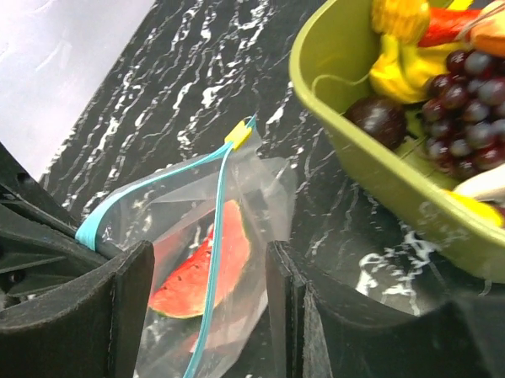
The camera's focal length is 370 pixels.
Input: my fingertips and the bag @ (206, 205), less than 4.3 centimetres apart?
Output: No
